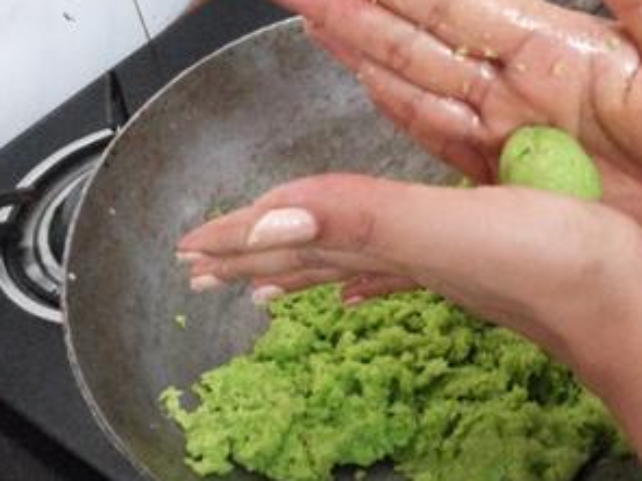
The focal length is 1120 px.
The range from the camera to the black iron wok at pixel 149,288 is 48.2 cm.
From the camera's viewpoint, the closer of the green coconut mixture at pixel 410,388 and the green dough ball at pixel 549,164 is the green dough ball.
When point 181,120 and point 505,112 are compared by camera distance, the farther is point 181,120.
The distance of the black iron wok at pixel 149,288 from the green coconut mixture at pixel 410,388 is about 12.0 cm.
